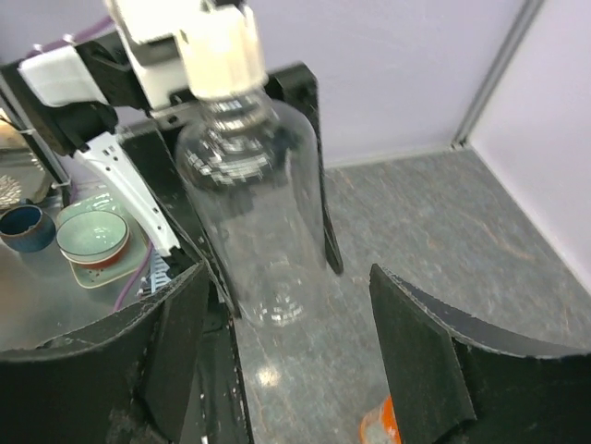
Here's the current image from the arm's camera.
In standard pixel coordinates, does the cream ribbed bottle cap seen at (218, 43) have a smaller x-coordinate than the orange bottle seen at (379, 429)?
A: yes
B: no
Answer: A
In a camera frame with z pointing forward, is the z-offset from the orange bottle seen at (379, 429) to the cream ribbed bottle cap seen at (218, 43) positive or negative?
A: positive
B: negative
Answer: B
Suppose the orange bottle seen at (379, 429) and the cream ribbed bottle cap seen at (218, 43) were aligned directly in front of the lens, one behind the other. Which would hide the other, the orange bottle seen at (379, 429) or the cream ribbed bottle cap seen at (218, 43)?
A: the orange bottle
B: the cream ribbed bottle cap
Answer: B
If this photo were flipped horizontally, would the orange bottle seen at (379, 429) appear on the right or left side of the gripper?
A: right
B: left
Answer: B
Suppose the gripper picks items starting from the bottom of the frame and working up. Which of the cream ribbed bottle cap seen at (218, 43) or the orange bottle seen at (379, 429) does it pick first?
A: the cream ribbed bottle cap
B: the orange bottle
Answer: B
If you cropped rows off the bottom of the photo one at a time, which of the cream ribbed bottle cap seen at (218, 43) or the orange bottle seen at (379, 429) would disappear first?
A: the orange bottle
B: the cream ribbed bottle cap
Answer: A
